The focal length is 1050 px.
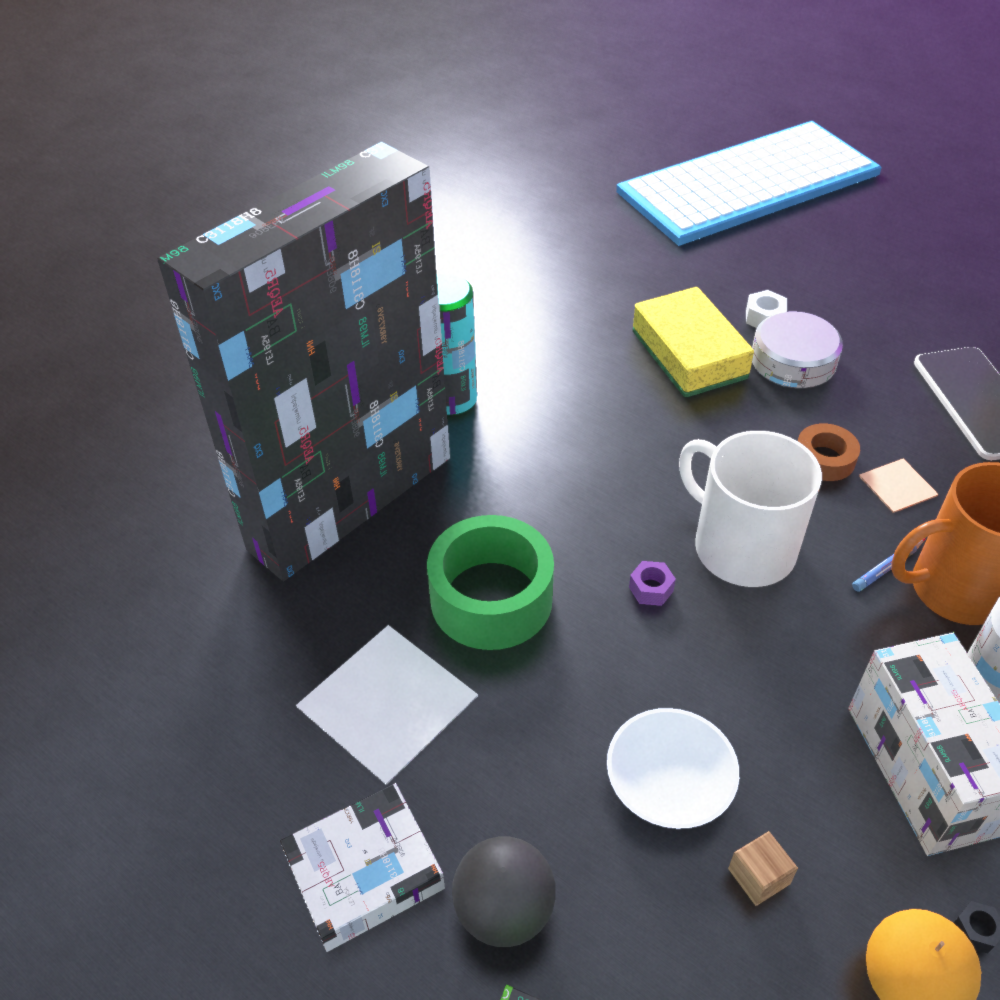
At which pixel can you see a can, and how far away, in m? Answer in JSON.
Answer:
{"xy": [796, 349], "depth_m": 1.025}

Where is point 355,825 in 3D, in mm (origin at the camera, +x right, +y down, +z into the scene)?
(-98, 221, 712)

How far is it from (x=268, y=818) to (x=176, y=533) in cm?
29.2

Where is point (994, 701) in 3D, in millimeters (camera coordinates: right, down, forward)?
(334, 136, 710)

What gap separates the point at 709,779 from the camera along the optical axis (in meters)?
0.755

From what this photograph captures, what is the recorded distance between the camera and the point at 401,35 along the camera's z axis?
157.1 centimetres

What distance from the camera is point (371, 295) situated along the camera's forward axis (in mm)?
781

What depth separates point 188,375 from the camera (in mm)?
1064

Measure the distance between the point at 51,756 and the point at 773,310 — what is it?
79.1 centimetres

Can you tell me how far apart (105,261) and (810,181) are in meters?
0.832

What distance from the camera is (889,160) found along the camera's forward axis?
131.9 centimetres

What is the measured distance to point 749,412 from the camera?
101.7cm

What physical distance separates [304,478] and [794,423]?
473mm

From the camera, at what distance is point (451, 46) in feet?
5.069

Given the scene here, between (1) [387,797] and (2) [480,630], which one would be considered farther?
(2) [480,630]

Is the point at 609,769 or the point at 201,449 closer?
the point at 609,769

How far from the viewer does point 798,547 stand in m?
0.863

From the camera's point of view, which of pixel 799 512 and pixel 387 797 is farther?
pixel 799 512

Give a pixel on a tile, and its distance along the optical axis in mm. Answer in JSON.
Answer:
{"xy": [387, 703], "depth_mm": 804}
